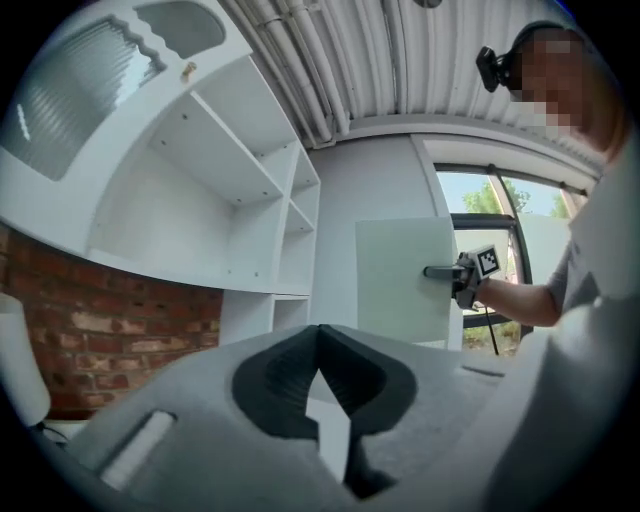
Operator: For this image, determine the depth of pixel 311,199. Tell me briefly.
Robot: Roughly 804mm from the viewpoint.
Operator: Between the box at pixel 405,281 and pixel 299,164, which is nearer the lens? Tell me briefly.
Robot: The closer one is the box at pixel 405,281.
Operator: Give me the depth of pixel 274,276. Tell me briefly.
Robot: Around 427mm.
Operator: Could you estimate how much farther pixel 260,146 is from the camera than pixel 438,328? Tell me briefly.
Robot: 284mm.
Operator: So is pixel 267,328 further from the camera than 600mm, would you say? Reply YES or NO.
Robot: NO.
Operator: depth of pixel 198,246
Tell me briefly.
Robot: It's about 410mm away.
